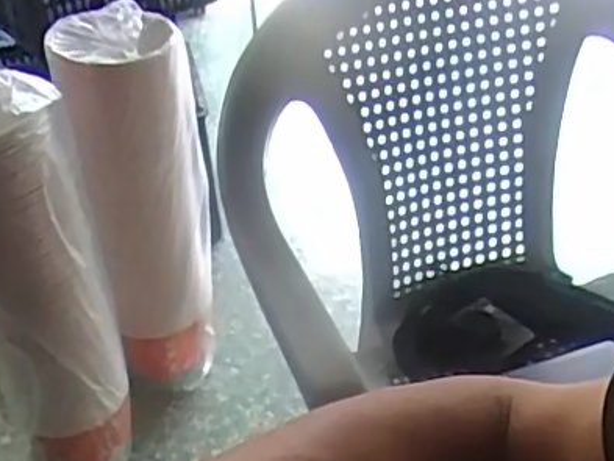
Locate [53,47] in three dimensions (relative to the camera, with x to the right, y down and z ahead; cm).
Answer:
(-31.8, -23.0, 110.7)

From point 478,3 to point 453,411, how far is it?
66.2cm

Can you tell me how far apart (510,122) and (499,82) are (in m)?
0.05

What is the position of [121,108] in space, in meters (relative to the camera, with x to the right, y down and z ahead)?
(-0.233, -0.153, 1.103)

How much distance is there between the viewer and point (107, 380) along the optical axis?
1.20m

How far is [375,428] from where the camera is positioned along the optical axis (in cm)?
32.8

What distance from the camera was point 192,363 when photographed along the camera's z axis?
1.42m

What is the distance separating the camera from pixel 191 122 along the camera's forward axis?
48.41 inches

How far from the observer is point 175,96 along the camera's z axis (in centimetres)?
115.8

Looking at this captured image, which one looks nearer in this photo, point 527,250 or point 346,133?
point 346,133

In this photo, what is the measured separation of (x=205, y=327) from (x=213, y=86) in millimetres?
809

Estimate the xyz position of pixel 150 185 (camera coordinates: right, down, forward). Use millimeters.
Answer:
(-217, -63, 1222)

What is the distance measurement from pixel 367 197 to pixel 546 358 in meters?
0.25

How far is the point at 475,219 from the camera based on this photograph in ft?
3.29

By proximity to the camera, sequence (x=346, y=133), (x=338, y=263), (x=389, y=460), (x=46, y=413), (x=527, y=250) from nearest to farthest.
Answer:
(x=389, y=460), (x=346, y=133), (x=527, y=250), (x=46, y=413), (x=338, y=263)

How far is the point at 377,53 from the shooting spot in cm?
88.4

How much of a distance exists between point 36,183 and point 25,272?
10.9 cm

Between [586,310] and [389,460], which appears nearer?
[389,460]

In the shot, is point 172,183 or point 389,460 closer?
point 389,460

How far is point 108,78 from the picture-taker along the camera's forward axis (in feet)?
3.46

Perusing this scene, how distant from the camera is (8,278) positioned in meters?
1.02

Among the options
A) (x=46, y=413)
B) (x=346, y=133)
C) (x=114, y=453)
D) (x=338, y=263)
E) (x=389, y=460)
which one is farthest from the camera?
(x=338, y=263)

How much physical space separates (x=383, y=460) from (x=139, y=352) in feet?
3.56
